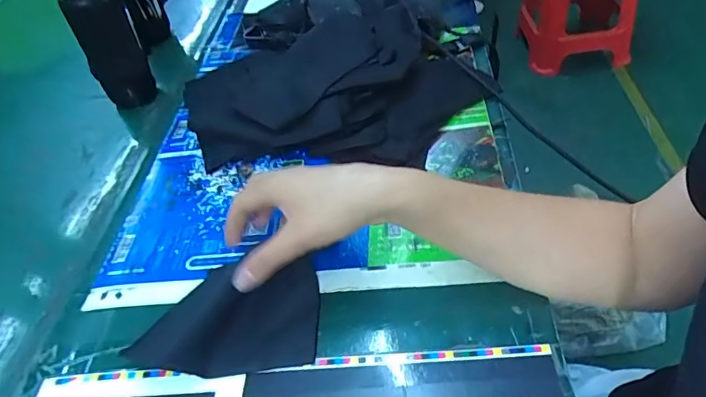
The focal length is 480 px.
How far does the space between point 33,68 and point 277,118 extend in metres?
0.594

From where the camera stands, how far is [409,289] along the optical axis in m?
0.387

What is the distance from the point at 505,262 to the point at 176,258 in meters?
0.283

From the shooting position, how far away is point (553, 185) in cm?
52.8

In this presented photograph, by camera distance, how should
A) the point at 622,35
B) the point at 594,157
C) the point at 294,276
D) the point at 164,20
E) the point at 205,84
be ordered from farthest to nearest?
the point at 594,157, the point at 622,35, the point at 164,20, the point at 205,84, the point at 294,276

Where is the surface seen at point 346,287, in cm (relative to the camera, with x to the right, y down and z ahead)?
(-0.4, 7.3, 39.7)

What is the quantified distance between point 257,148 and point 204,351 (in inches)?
8.67

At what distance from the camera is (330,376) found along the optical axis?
1.138ft

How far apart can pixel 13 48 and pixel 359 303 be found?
79.1cm

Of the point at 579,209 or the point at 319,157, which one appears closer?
the point at 579,209

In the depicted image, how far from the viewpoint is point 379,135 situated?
48.9 cm

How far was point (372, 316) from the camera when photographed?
0.376 metres

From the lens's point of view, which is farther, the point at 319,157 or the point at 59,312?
the point at 319,157

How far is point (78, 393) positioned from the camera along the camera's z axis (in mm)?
367

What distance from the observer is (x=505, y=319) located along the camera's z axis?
35.3cm

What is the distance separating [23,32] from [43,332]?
61.8 cm

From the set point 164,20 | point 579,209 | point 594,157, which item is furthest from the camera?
point 594,157

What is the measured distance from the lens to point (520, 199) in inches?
13.92

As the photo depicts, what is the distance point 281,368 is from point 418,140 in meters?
0.261

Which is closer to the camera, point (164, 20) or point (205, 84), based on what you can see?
point (205, 84)

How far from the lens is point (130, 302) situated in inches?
16.49

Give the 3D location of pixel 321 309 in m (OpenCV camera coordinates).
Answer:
(-0.023, 0.088, 0.387)

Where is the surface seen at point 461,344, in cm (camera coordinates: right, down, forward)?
(7.9, 10.7, 34.8)
